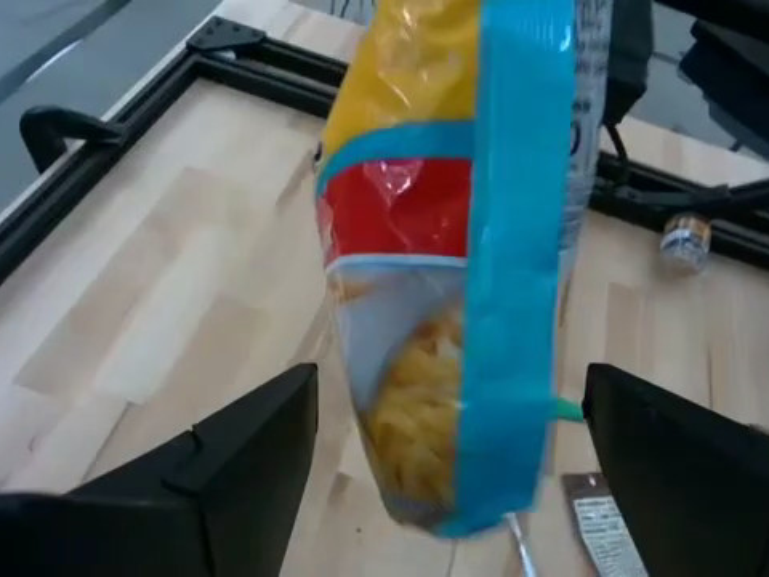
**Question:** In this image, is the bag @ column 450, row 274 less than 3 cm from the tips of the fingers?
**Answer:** no

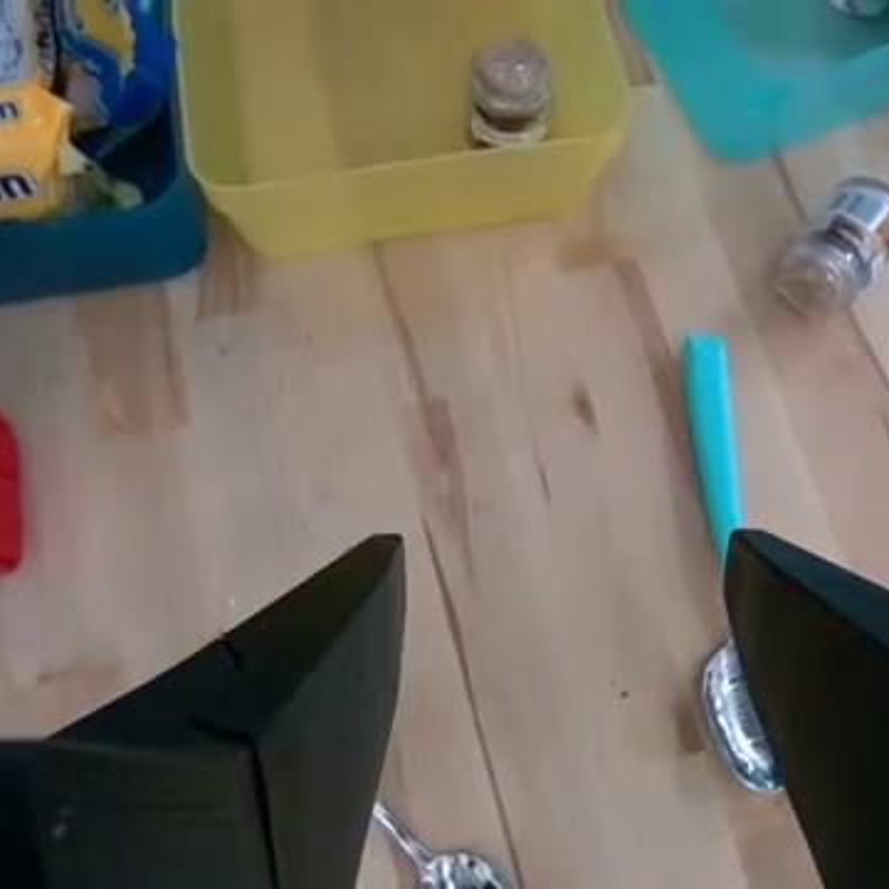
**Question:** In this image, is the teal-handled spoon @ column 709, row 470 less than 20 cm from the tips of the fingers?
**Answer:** no

